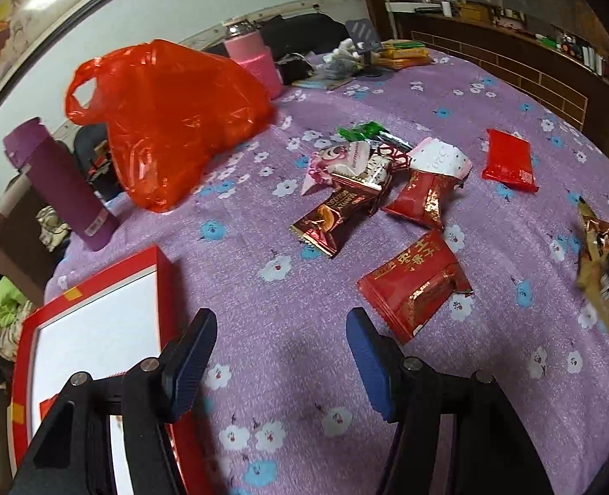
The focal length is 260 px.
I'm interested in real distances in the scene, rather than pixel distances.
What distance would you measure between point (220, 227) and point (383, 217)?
15.0cm

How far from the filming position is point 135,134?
256mm

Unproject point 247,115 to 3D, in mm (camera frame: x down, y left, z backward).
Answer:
(-182, 75, -323)

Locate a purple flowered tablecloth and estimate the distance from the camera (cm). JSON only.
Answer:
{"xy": [293, 373], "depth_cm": 14.7}

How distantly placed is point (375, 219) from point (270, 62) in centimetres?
37.9

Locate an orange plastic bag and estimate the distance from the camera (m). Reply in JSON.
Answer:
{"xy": [166, 119], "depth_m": 0.255}

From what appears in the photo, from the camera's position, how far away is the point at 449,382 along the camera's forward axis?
7.0cm

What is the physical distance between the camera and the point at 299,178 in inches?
10.31

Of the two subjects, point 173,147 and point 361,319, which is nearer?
point 361,319

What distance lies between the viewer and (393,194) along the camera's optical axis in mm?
217

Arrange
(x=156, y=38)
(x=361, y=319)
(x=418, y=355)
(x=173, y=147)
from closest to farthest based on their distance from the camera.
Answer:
(x=361, y=319) < (x=418, y=355) < (x=173, y=147) < (x=156, y=38)

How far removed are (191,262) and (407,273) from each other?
0.597 feet

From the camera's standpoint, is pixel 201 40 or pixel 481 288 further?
pixel 201 40

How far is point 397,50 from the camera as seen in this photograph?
390 millimetres

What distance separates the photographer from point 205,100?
28.8 cm

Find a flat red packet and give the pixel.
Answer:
(509, 162)

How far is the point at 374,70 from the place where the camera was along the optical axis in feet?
1.405

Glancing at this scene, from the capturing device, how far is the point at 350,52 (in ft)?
1.351

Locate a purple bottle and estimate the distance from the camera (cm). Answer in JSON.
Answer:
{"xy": [60, 178], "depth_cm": 20.8}

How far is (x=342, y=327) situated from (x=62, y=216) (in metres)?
0.361

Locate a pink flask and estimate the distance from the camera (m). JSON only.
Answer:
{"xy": [250, 56], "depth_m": 0.359}

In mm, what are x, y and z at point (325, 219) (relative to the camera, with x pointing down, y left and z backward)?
(-21, -16, -200)
